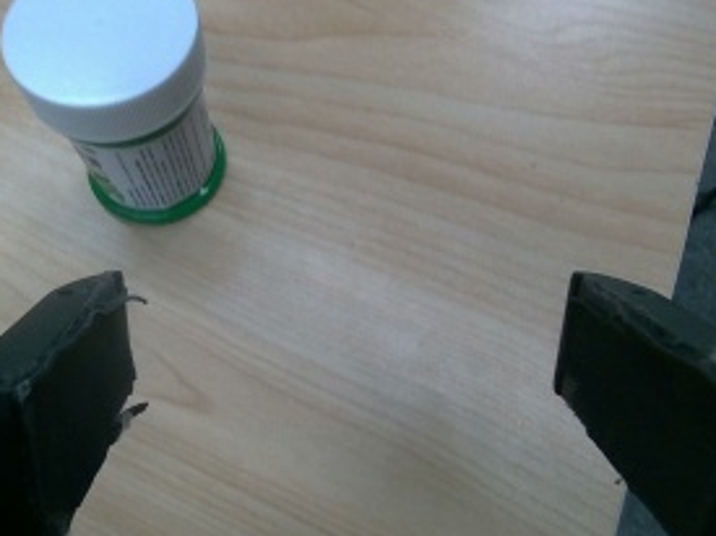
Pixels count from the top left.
[request] Give me the range from the camera to point column 92, row 506. In millimeters, please.
[reply] 126 millimetres
[request] distance camera point column 678, row 506
In millimeters, please.
[reply] 74 millimetres
[request] Compared to point column 680, row 422, how much farther from the lens is point column 704, row 271, in millimeters?
[reply] 700 millimetres
[request] What's the distance to point column 152, row 485 from the camera position, in millimeters?
[reply] 130 millimetres
[request] please estimate depth for point column 173, row 461
In millimeters, please.
[reply] 132 millimetres
[request] Based on this photo, what's the distance between point column 92, row 506 and point column 704, row 271, in millimeters?
[reply] 821 millimetres
